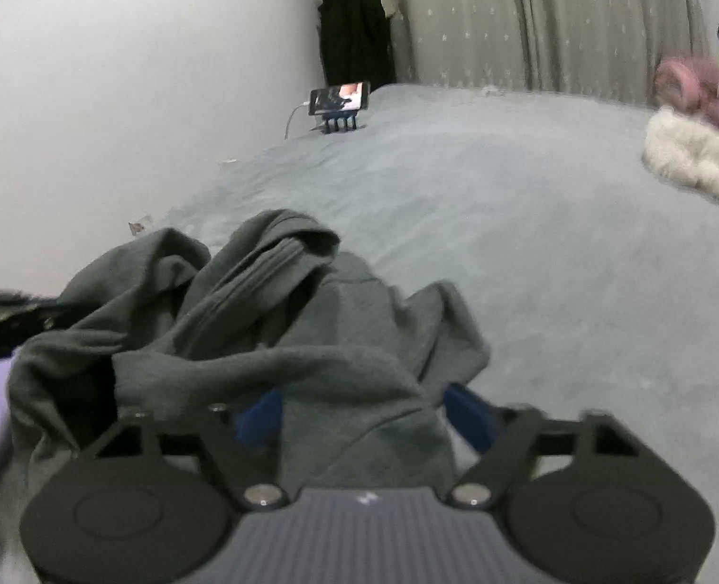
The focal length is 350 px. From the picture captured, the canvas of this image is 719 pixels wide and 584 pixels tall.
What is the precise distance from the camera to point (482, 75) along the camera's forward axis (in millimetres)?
1876

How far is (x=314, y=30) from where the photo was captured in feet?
6.12

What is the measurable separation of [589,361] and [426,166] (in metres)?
0.38

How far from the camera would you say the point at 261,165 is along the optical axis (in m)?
0.63

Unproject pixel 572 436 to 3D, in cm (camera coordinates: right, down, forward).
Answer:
(5.4, 3.6, 7.2)

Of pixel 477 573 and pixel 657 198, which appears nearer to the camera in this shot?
pixel 477 573

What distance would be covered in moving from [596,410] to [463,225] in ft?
0.70

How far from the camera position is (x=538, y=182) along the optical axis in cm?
38.7

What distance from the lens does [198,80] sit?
1.19 m

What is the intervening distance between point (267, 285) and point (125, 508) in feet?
0.47

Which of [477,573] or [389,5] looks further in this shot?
[389,5]

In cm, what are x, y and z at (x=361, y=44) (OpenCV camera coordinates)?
(0.5, -149.4, 174.8)

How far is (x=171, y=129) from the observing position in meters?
1.13

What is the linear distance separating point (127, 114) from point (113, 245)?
1.552 feet

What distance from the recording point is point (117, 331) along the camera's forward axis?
0.16 m

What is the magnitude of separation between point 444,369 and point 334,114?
80.7cm

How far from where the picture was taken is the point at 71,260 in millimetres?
834

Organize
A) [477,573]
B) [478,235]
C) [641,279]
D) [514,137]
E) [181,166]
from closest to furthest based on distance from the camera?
[477,573]
[641,279]
[478,235]
[514,137]
[181,166]

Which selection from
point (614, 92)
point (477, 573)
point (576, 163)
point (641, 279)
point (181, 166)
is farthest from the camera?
point (614, 92)

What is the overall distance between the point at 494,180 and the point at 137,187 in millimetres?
1181

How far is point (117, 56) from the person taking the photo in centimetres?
81.0

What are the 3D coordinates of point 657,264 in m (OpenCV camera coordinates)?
(0.265, -0.029, 0.231)

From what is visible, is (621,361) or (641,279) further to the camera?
(641,279)
